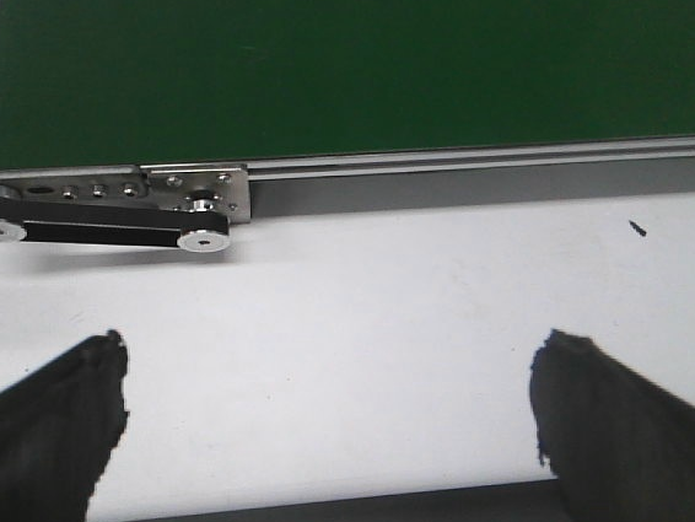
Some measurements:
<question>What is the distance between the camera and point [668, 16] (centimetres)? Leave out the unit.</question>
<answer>34.8</answer>
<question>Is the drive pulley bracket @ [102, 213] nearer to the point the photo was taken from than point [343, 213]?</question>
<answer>Yes</answer>
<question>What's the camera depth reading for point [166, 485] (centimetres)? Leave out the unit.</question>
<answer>30.5</answer>
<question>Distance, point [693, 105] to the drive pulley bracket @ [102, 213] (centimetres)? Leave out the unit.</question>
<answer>31.4</answer>
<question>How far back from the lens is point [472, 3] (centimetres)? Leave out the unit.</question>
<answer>34.0</answer>
